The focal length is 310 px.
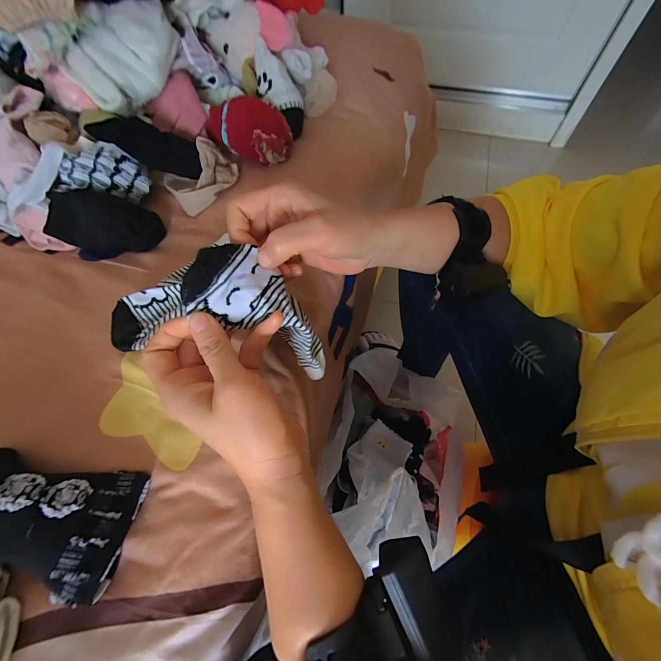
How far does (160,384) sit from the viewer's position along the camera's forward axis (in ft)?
0.643

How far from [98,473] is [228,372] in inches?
5.48

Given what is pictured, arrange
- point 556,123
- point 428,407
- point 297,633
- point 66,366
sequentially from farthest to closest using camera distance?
1. point 556,123
2. point 428,407
3. point 66,366
4. point 297,633

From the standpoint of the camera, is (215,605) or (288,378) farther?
(288,378)

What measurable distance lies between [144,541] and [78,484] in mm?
60

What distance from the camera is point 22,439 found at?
0.244m

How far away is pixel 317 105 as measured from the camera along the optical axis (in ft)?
1.509

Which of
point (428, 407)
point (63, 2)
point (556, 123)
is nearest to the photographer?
point (63, 2)

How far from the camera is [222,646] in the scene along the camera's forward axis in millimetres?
216

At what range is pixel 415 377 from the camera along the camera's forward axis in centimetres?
60.6

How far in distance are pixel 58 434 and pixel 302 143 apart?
16.69 inches

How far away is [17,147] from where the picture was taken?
318mm

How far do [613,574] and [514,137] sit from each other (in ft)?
5.291

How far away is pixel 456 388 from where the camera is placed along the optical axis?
1.916ft

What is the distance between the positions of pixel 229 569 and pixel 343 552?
0.097m

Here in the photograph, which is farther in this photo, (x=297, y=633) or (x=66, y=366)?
(x=66, y=366)

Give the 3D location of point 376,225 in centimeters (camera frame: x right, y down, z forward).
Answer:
(3.6, -8.3, 24.3)

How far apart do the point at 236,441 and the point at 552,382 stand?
15.69 inches

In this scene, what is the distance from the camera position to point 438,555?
1.375ft

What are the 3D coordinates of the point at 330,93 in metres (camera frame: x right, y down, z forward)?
(0.000, -0.344, 0.449)

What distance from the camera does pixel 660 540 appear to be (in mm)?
94

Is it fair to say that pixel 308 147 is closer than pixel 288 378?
No

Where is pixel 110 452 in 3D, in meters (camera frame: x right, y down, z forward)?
(-0.173, 0.096, 0.242)
